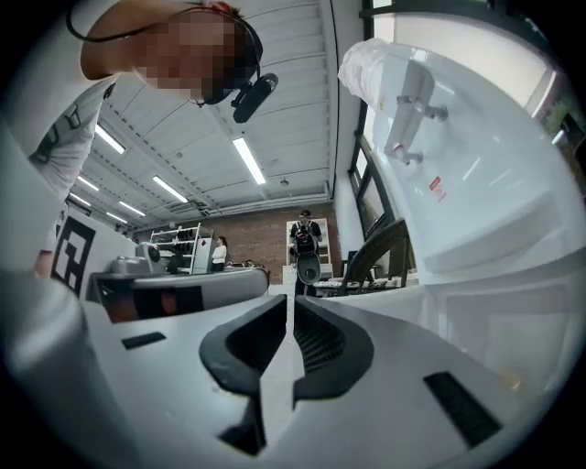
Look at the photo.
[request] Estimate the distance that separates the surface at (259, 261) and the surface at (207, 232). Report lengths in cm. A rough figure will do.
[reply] 196 cm
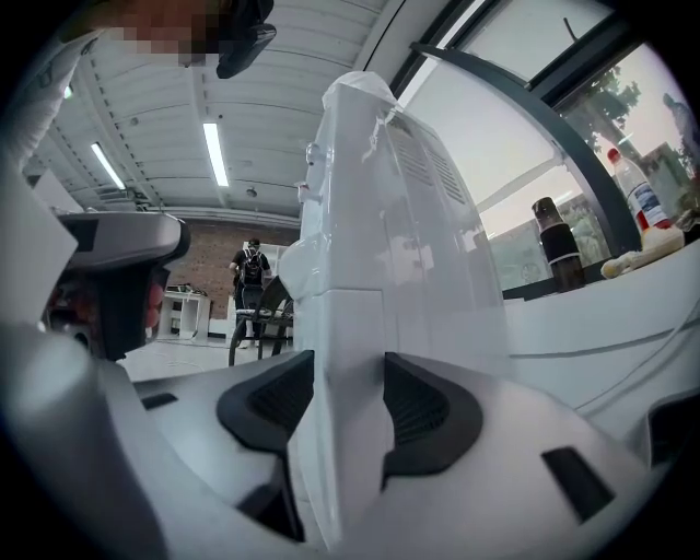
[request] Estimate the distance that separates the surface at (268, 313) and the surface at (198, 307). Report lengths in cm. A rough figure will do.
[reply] 274 cm
